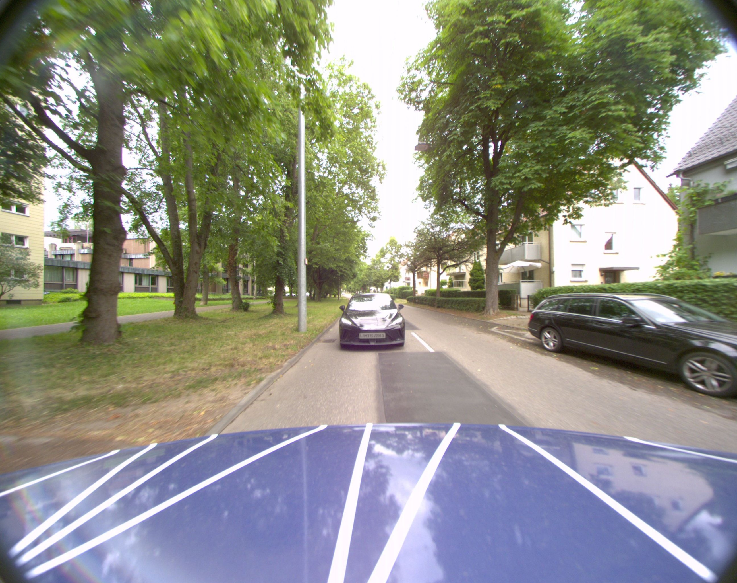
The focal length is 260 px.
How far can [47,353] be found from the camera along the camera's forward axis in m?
6.44

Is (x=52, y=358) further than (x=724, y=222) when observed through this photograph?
No

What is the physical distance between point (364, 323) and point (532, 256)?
58.2 ft

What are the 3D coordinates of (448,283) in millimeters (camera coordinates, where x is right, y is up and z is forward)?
(10768, 1486, 35490)

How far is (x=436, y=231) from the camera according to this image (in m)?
19.7

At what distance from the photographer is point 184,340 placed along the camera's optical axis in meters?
8.49

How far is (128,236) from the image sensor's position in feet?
137

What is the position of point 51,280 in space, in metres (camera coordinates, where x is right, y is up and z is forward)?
(-32.20, 1.37, 26.19)

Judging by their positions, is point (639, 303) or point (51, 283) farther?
point (51, 283)

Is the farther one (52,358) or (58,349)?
(58,349)

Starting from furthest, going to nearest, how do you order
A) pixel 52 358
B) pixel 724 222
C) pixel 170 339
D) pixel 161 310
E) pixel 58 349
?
1. pixel 161 310
2. pixel 724 222
3. pixel 170 339
4. pixel 58 349
5. pixel 52 358

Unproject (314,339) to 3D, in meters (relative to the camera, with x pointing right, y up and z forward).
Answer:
(-1.88, -1.51, 8.76)

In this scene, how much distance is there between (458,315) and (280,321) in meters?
11.4

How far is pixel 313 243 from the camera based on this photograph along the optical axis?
24.4 m

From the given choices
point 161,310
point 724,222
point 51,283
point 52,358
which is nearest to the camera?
point 52,358

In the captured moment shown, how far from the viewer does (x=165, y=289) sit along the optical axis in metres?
37.5

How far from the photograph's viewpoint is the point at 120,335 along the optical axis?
6510 mm

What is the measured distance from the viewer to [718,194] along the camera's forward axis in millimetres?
10405

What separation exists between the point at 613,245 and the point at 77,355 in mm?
30001

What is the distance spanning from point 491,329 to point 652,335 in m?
7.12

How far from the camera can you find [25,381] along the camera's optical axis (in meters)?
4.45

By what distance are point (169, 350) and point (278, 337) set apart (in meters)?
2.87

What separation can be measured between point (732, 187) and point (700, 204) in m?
0.95
